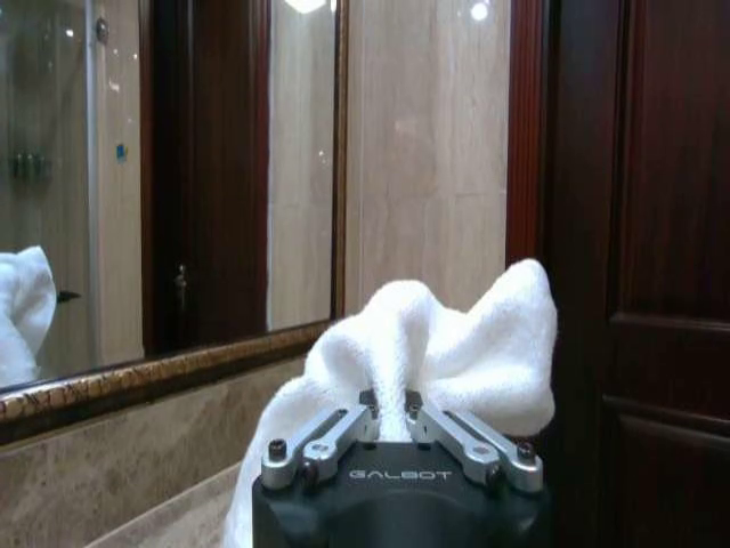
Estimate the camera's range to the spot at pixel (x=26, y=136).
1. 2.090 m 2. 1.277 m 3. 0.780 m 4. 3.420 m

1. 2.090 m

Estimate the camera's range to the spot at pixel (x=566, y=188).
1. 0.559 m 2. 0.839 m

2. 0.839 m

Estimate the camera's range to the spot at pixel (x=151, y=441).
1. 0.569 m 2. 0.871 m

1. 0.569 m

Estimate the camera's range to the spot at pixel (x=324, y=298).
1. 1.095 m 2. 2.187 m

1. 1.095 m

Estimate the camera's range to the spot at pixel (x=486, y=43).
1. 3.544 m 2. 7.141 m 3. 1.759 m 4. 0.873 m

4. 0.873 m

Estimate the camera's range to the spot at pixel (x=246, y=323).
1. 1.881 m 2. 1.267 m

2. 1.267 m

